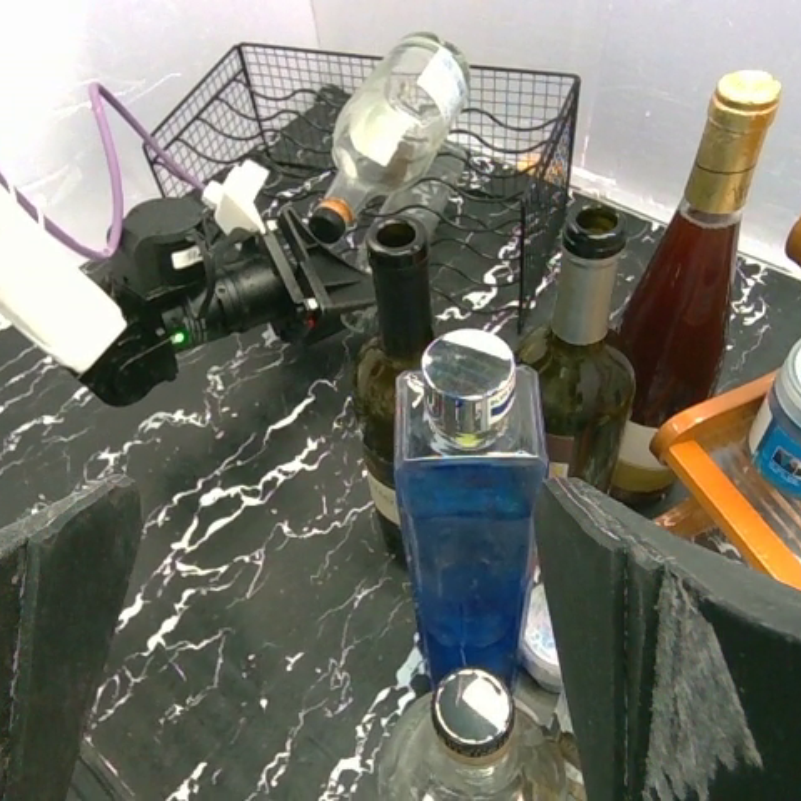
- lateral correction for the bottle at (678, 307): right
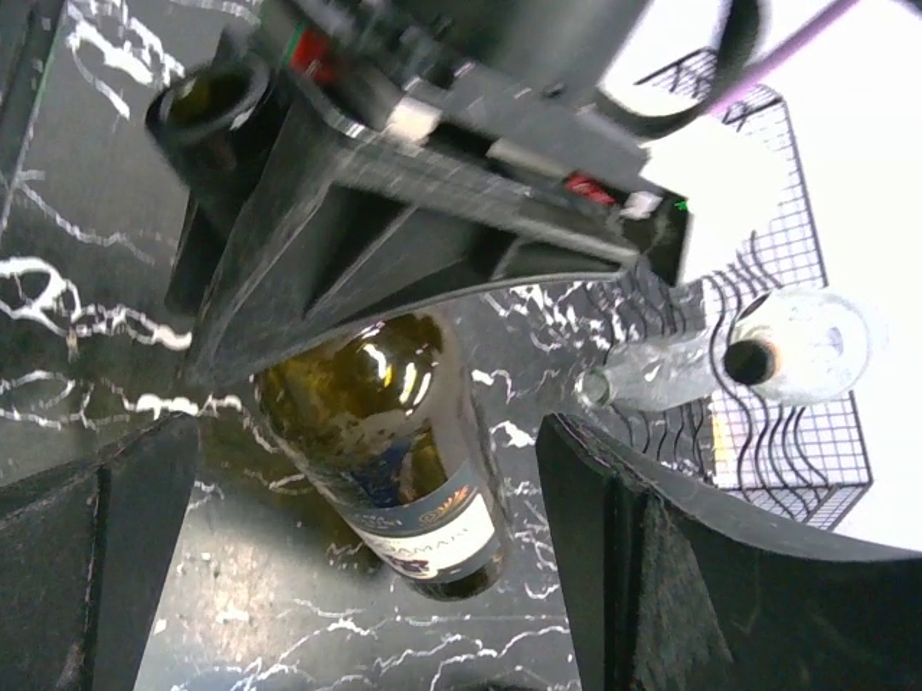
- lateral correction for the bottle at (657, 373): right
